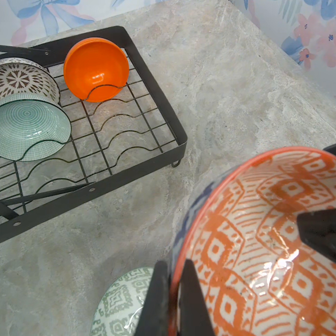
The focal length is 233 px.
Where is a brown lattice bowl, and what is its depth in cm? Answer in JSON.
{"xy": [18, 80], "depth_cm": 34.2}
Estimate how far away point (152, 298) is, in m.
0.07
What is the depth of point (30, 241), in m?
0.34
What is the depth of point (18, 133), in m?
0.37
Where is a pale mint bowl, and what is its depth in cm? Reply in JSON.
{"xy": [26, 128], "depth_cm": 37.0}
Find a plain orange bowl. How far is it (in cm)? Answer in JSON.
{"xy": [97, 69], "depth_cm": 42.6}
